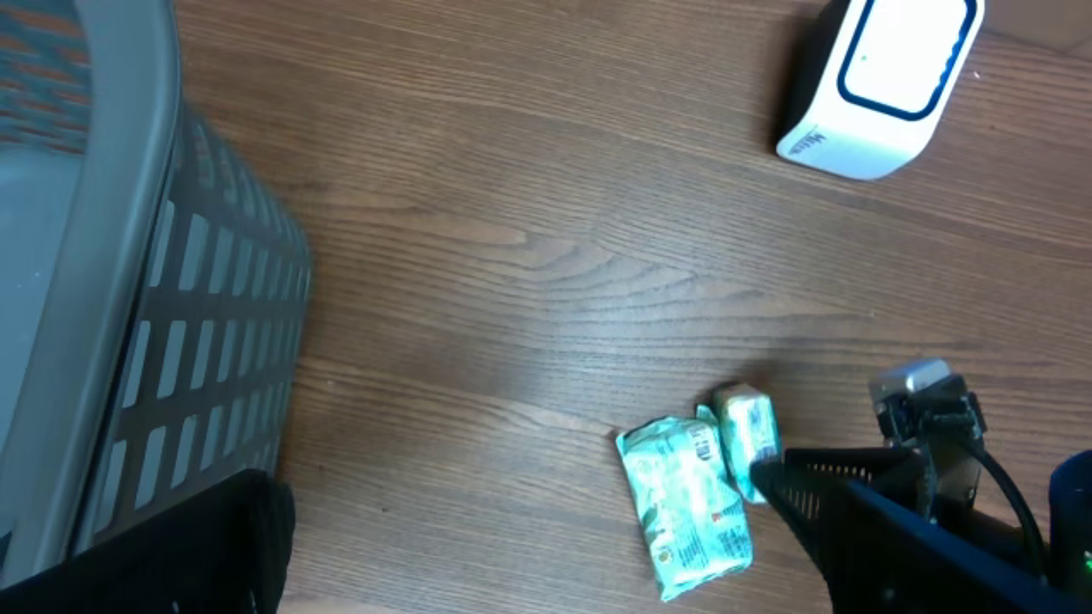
Measured against the grey slatted basket at pixel <168, 265>, the packet at pixel <688, 503> falls to the right in the image.
Along the image's vertical axis, the packet at pixel <688, 503> is displaced from the grey slatted basket at pixel <168, 265> in this direction: down.
toward the grey slatted basket at pixel <168, 265>, the camera-relative depth direction for the packet at pixel <688, 503>: closer
